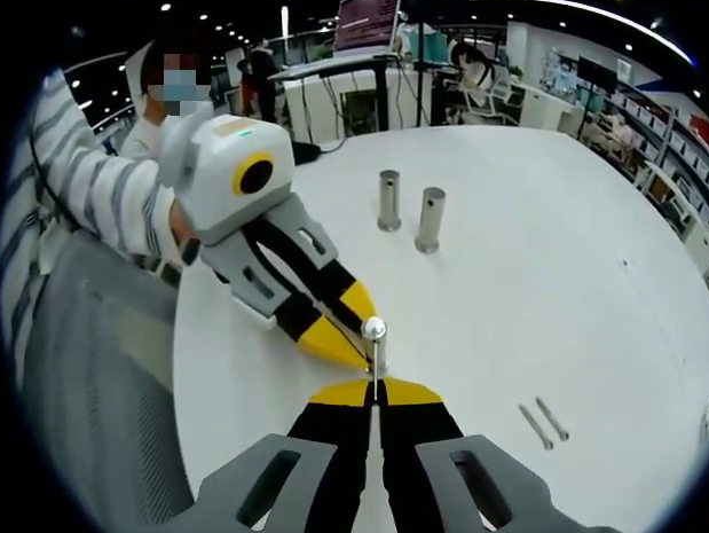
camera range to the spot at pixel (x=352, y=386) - 96mm
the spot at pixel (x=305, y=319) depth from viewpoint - 142mm
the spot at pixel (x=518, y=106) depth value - 2177mm
